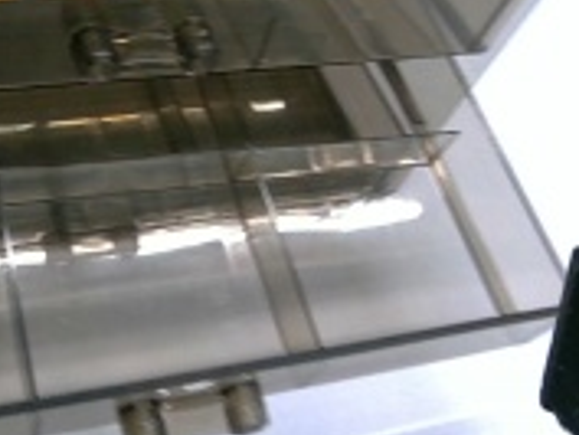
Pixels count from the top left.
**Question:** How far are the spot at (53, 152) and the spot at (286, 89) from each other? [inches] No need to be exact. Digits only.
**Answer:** 4

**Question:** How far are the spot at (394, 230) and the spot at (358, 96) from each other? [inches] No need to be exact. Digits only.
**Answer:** 2

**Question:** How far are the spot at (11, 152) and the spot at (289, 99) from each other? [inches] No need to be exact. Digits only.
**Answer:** 4

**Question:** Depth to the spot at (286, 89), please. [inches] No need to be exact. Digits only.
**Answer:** 11

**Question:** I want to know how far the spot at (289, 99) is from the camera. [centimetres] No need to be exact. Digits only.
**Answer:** 28

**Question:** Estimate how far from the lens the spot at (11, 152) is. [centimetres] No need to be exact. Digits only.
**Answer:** 23

